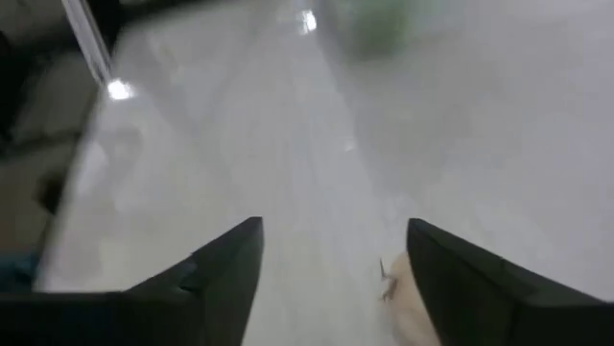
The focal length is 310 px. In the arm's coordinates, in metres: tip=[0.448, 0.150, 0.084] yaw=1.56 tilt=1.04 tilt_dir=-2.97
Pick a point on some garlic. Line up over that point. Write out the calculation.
Garlic: at (408, 294)
Going straight down, the gripper lands at: (371, 294)
Gap right in the picture ≈ 0.019 m
Gap up in the picture ≈ -0.011 m
Picture right, in the arm's axes = (cos(yaw), sin(yaw)) = (cos(1.56), sin(1.56)) = (0.011, 1.000)
Picture up, in the arm's axes = (-sin(yaw), cos(yaw)) = (-1.000, 0.011)
Move = gap right · picture right + gap up · picture up = 0.019 · (0.011, 1.000) + (-0.011) · (-1.000, 0.011) = (0.011, 0.019) m
Goal = tip + move = (0.448, 0.150) + (0.011, 0.019) = (0.459, 0.169) m
Length of the move = √(0.011² + 0.019²) = 0.022 m
Lined up before moving (within 0.02 m)? 0.022 ≥ 0.02, so no
